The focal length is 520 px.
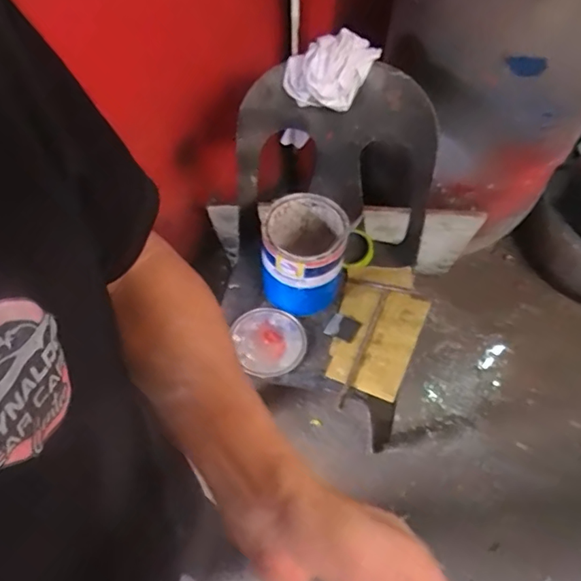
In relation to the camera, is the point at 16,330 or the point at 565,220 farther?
the point at 565,220

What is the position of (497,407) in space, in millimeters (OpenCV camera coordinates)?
(556, 315, 1397)

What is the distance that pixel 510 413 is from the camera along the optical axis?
138.7 centimetres

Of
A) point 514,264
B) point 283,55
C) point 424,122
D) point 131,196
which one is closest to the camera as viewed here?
point 131,196

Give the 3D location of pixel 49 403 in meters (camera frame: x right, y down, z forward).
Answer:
(-0.122, 0.057, 0.263)

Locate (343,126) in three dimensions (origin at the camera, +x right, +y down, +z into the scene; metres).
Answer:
(0.103, -0.315, 1.002)

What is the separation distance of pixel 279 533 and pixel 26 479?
0.445ft

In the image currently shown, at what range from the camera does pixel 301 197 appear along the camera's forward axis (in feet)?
3.312

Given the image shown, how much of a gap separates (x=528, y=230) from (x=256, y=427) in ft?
4.475

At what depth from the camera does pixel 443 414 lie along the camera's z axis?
134.1cm

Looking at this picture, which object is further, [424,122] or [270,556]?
[424,122]

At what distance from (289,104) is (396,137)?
21.0cm

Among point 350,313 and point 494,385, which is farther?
point 494,385

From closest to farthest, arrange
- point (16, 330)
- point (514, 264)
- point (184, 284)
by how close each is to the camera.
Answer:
point (16, 330) < point (184, 284) < point (514, 264)

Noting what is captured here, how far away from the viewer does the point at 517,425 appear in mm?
1371

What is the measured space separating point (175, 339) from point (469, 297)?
128.1cm

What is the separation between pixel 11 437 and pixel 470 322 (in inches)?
55.23

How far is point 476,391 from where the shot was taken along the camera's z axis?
1.379 m

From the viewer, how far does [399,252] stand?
1139 mm

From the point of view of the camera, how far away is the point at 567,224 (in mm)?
1373

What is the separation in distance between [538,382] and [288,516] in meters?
1.328

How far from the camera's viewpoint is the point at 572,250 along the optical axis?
1409 mm

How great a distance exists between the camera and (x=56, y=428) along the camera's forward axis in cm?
26.9
